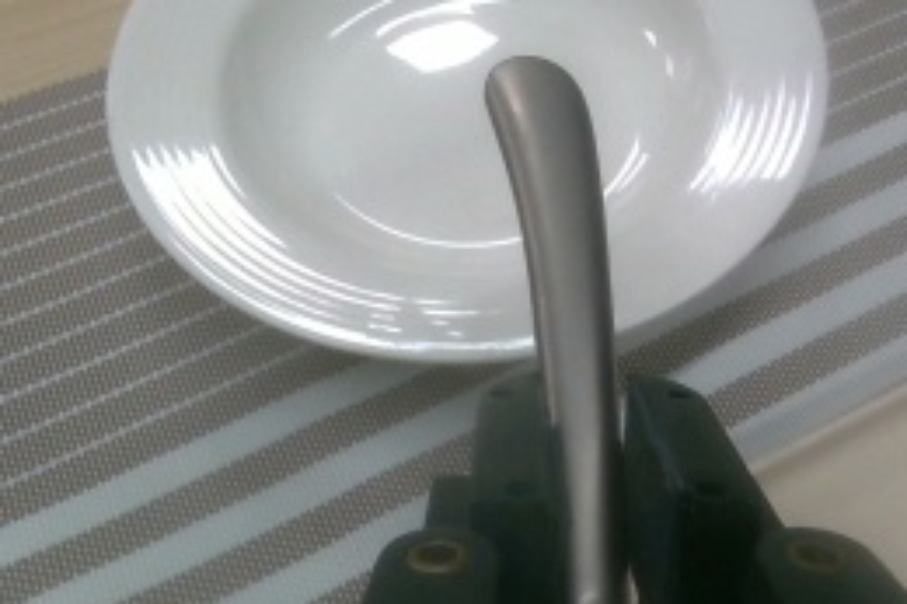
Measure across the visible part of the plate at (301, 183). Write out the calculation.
Real size ≈ 18.8 cm
Opposite edges: (120, 167), (811, 167)
Size in pixels = 811 − 120 = 691 px
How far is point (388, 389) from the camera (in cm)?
21.4
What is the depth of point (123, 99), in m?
0.217
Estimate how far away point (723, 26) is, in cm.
23.3
